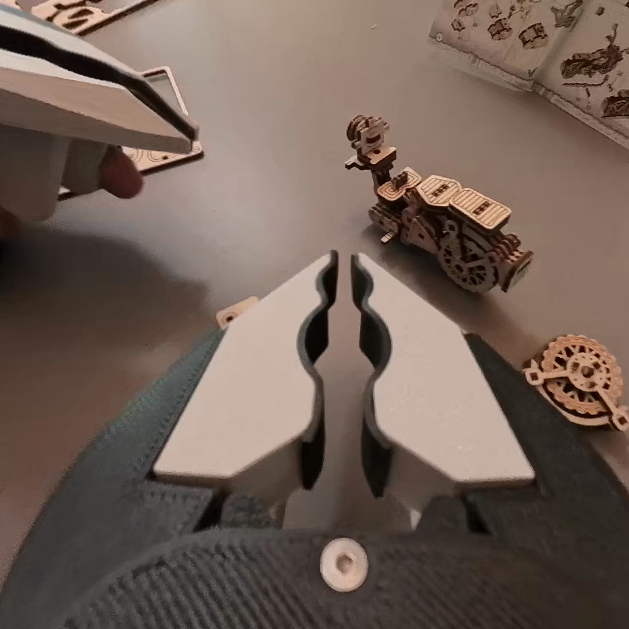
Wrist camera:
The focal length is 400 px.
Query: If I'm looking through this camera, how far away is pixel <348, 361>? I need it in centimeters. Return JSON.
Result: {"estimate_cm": 18.5}
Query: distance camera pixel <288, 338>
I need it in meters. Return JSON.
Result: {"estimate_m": 0.094}
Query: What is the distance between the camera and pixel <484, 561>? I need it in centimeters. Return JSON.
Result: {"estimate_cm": 5.1}
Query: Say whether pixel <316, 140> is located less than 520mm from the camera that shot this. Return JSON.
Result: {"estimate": true}
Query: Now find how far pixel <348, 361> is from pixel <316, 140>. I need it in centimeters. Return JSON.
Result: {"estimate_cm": 14.8}
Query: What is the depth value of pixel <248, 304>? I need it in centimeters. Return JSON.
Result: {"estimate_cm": 19.8}
